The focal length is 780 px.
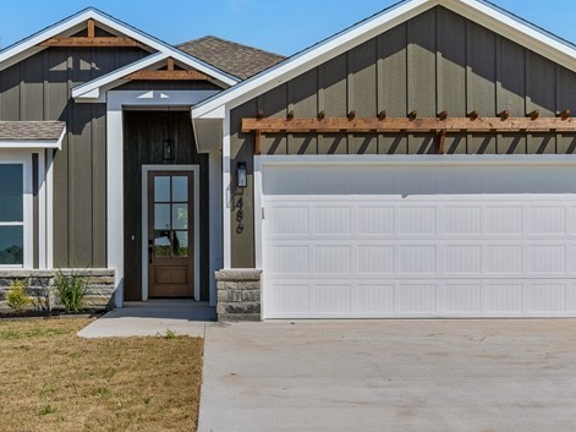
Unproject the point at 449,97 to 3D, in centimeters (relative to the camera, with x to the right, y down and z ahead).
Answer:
(214, -157, 1090)

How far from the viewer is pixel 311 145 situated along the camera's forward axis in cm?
1069

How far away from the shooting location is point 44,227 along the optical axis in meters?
12.9

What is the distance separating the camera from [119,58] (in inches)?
538

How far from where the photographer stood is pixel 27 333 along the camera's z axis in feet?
32.9

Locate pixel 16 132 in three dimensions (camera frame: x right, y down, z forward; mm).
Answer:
(-4430, -1346, 12614)

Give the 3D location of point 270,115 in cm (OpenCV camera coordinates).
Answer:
(-25, -133, 1066)

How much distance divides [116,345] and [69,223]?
4.99 meters

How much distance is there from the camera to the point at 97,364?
25.0ft

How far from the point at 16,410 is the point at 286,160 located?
18.2ft

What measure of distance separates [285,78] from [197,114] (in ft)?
4.15

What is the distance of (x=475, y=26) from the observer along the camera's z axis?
11017 mm

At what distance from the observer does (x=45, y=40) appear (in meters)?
13.3

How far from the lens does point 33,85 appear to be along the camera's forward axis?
1338cm

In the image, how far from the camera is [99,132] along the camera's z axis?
13.3m

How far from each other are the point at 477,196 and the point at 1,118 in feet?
26.0

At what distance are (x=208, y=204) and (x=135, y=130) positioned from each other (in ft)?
6.03
